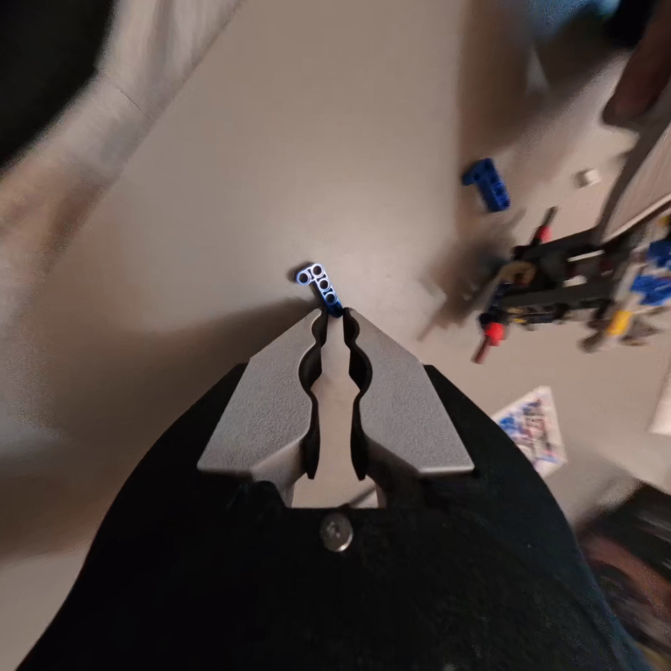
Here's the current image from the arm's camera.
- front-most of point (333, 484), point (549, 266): point (549, 266)
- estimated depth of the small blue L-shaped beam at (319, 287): 150 millimetres
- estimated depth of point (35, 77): 120 millimetres
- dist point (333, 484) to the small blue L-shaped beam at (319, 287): 133 millimetres
